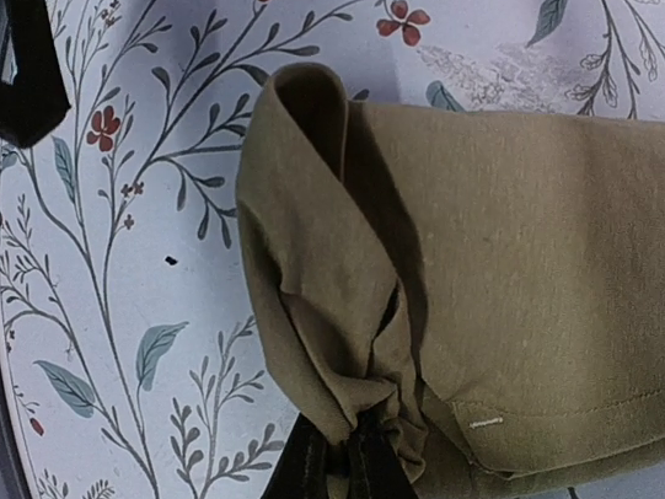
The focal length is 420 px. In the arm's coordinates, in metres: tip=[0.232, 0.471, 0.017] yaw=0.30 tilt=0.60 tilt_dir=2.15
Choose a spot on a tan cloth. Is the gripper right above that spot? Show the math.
Tan cloth: at (504, 280)
Where the gripper would land: (338, 423)
Offset right in the picture ≈ 0.040 m
Offset up in the picture ≈ 0.034 m
Picture right, in the arm's axes = (cos(yaw), sin(yaw)) = (cos(0.30), sin(0.30)) = (0.955, 0.296)
Picture up, in the arm's axes = (-sin(yaw), cos(yaw)) = (-0.296, 0.955)
Move = offset right × picture right + offset up × picture up = 0.040 × (0.955, 0.296) + 0.034 × (-0.296, 0.955) = (0.028, 0.044) m
New position = tip + move = (0.232, 0.471) + (0.028, 0.044) = (0.260, 0.515) m
Length of the move = √(0.028² + 0.044²) = 0.052 m
Lined up (within 0.02 m)? 0.052 ≥ 0.02, so no
